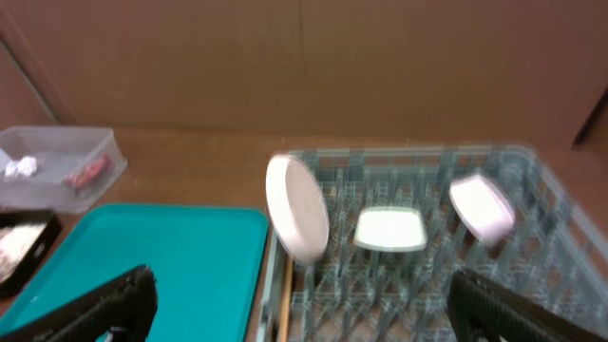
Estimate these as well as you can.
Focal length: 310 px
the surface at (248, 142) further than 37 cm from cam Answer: yes
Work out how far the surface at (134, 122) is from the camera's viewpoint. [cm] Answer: ~95.5 cm
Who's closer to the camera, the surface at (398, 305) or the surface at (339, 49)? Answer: the surface at (398, 305)
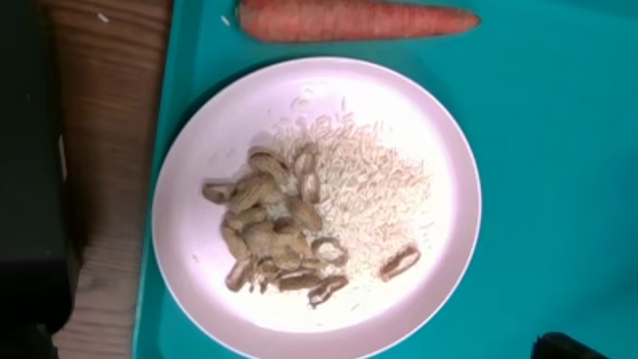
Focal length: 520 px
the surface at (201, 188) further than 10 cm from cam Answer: yes
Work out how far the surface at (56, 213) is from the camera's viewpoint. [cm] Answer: ~26.0 cm
